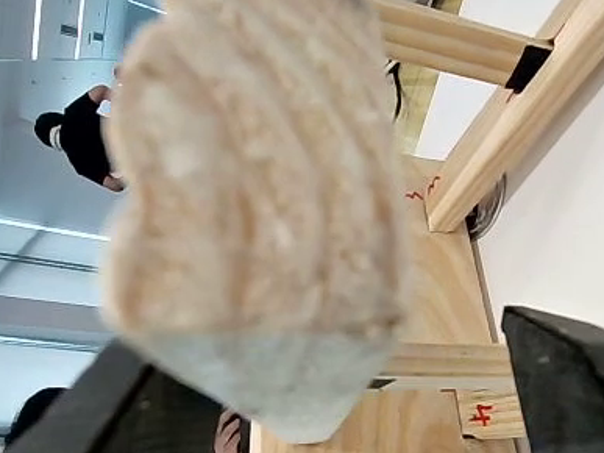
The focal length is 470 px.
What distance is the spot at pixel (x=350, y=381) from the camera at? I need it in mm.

67 millimeters

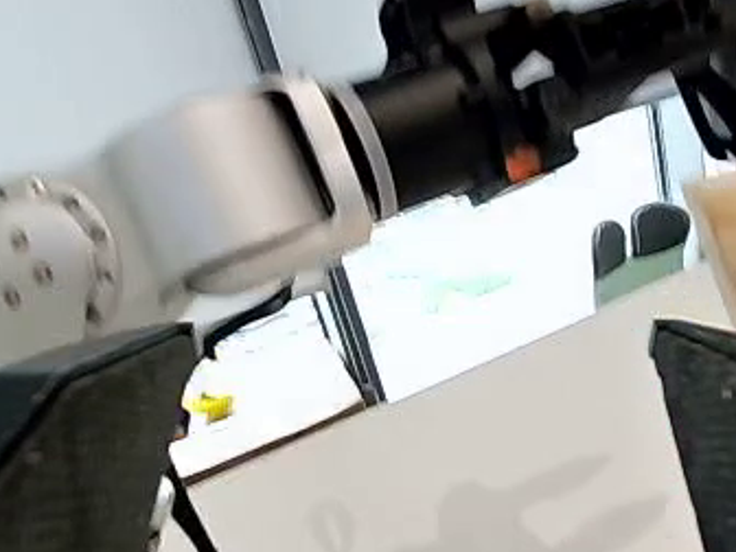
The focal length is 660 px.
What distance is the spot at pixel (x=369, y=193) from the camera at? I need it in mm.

211 millimeters

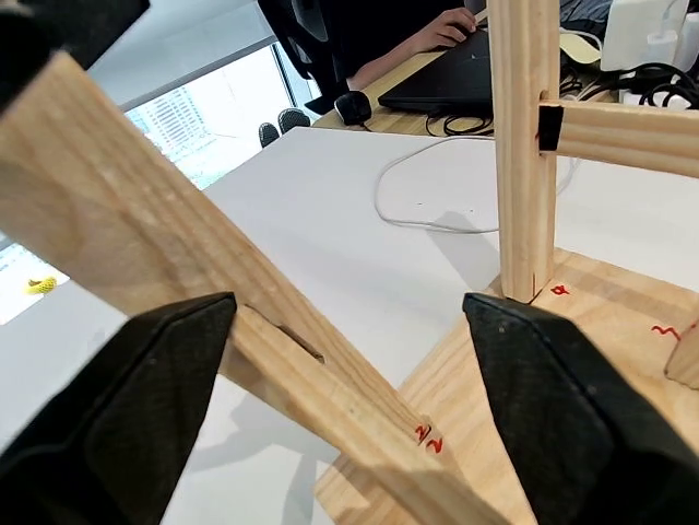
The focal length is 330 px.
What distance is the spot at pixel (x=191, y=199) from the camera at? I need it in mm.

98 millimeters

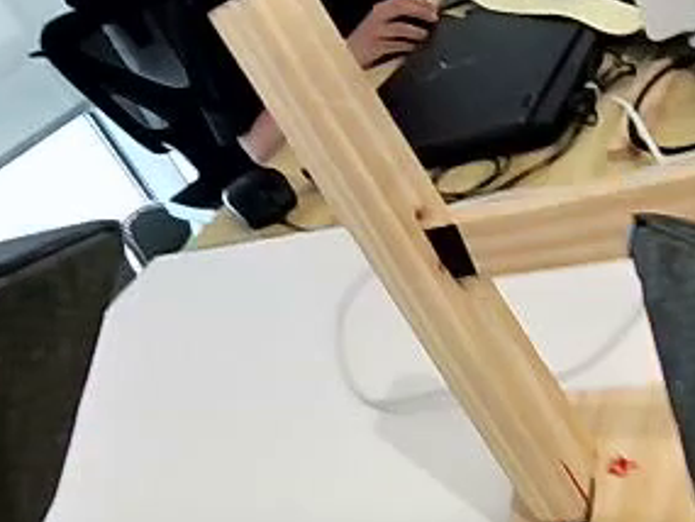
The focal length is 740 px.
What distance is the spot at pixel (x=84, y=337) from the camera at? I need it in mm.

92 millimeters

